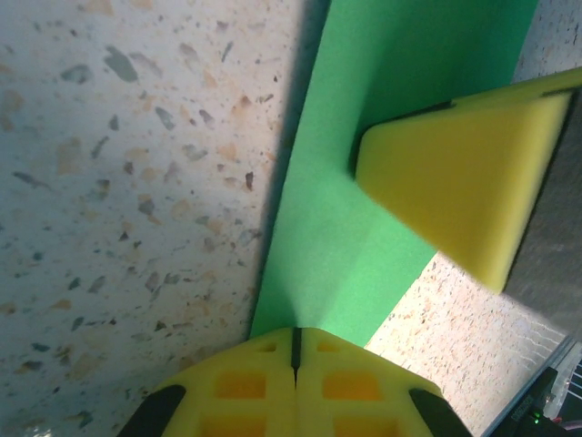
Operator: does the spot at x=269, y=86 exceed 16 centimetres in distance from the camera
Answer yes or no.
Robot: no
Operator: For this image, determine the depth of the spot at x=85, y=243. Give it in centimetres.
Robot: 5.5 centimetres
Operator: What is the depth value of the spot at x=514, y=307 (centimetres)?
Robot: 23.1 centimetres
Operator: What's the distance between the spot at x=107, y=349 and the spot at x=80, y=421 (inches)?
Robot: 0.6 inches
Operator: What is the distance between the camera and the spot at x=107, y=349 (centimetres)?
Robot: 6.2 centimetres
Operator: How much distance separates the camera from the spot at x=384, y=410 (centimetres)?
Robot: 5.7 centimetres
